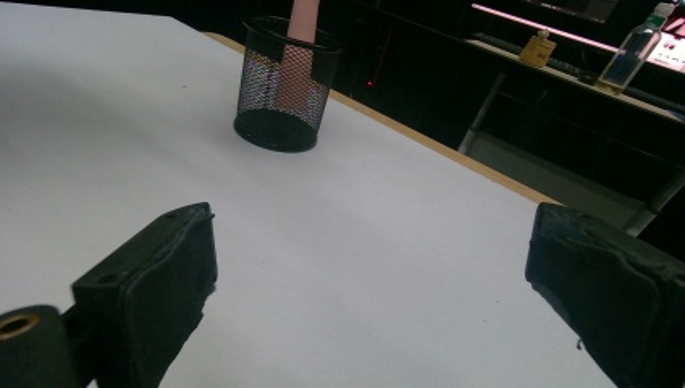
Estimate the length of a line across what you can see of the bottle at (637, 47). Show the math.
Real span ≈ 8.2 cm
Edge pixels: (625, 39), (649, 55)
Span in pixels = √((649 − 625)² + (55 − 39)²) = 29 px
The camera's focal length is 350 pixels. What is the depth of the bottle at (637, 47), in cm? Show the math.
Depth = focal length × real span / span in pixels = 350 × 8.2 / 29 = 99.0 cm
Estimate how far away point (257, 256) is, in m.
0.208
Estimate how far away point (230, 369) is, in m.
0.149
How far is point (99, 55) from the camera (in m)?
0.386
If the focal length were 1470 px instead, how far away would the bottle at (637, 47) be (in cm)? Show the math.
Depth = focal length × real span / span in pixels = 1470 × 8.2 / 29 = 415.7 cm
